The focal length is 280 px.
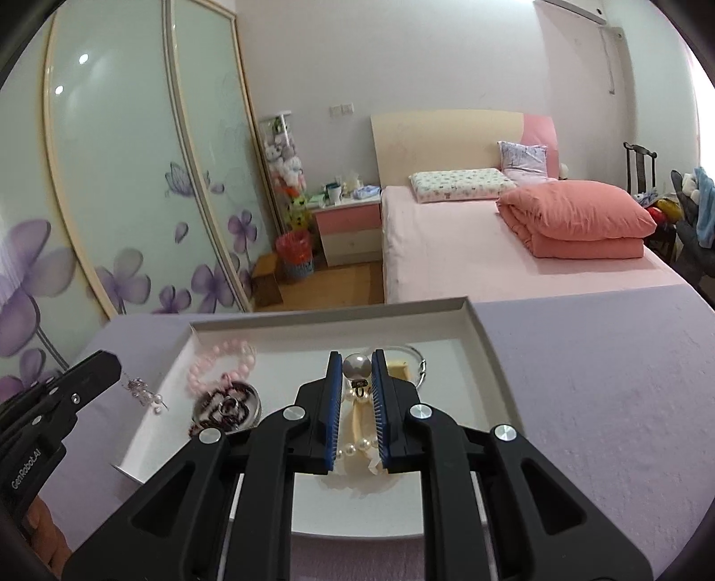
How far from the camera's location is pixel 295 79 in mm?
1584

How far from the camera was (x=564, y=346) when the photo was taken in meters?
0.216

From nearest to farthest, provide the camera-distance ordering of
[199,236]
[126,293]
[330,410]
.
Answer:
[330,410] → [126,293] → [199,236]

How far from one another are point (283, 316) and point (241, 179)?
1730 millimetres

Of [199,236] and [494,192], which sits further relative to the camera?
[494,192]

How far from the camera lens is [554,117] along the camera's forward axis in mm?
1480

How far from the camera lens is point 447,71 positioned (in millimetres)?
1463

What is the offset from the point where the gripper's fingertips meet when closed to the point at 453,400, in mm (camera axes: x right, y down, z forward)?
(77, 53, 72)

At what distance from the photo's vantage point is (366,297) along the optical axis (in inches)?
64.95

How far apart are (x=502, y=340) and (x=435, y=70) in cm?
209.6

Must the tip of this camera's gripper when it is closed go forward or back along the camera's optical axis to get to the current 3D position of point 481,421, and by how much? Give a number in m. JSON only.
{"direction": "forward", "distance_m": 0.050}

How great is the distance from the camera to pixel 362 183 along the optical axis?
2.007 m

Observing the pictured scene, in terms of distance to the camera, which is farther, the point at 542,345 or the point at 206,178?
the point at 206,178

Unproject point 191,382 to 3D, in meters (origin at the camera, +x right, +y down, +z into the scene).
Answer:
(-0.182, 0.101, 0.251)

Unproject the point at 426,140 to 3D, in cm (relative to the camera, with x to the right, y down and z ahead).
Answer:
(49.4, -107.5, 172.5)

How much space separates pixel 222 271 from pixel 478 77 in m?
2.232

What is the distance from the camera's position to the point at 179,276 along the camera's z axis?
3.643 ft

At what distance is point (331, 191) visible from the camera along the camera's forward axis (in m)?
1.859

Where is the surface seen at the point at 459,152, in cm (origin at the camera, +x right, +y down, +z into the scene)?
(74.4, -100.7, 173.4)

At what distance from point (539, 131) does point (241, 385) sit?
2.400m

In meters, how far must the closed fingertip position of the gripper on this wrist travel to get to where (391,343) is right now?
0.142

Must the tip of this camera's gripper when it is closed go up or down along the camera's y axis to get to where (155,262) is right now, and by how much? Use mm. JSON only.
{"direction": "up", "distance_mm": 156}

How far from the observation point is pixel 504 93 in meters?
1.474

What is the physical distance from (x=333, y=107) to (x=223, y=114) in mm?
795

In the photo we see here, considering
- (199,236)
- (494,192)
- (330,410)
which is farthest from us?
(494,192)

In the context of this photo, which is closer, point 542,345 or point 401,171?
point 542,345

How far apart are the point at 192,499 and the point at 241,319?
0.900ft
